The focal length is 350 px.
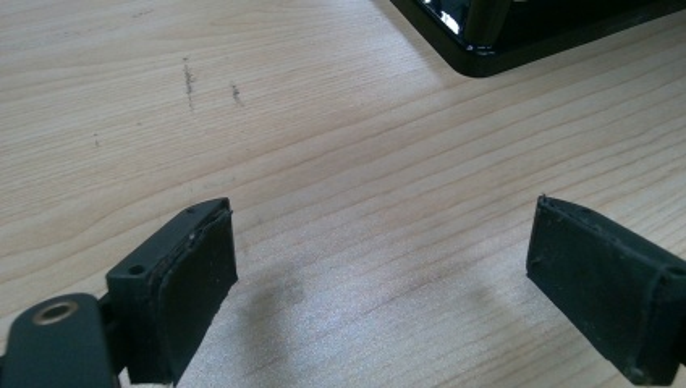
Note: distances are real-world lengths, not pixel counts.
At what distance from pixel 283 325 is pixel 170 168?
0.082 metres

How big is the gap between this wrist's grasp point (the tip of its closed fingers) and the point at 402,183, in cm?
2.8

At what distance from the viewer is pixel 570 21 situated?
164mm

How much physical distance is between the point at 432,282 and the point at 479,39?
109 mm

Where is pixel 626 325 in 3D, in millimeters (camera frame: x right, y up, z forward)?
(52, -24, 64)

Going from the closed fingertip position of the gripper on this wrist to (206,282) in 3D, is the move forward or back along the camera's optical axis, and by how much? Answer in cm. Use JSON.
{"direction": "back", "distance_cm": 3.4}

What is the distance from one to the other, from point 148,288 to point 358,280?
68 mm

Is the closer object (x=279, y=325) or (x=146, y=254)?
(x=146, y=254)

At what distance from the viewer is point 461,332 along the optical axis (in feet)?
0.346

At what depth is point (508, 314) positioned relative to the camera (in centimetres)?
10.7

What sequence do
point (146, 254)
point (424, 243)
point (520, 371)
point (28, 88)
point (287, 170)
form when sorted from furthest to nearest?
point (28, 88)
point (287, 170)
point (424, 243)
point (520, 371)
point (146, 254)

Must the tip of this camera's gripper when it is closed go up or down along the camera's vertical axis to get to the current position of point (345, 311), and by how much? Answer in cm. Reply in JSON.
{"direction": "down", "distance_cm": 2.9}

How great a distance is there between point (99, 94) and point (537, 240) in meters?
0.199

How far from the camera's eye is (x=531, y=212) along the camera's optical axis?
0.412ft

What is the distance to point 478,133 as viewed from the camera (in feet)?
0.480

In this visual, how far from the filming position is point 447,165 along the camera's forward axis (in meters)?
0.138

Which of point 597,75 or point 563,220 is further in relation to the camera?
point 597,75

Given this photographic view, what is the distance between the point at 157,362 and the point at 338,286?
0.196ft

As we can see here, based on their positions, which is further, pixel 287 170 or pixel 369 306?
pixel 287 170

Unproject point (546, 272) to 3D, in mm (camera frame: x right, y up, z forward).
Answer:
(50, -19, 87)

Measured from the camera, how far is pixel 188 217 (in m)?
0.082

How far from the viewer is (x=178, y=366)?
0.227 feet

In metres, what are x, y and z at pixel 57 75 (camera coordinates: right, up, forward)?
(-0.149, 0.062, 0.182)

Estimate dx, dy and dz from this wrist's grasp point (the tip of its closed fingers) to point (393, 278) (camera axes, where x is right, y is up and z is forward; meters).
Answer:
(0.007, -0.020, 0.002)

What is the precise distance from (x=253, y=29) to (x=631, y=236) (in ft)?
0.634

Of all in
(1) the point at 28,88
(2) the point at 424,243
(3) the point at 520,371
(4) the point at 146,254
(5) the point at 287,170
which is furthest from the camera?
(1) the point at 28,88

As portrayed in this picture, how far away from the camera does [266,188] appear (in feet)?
0.451
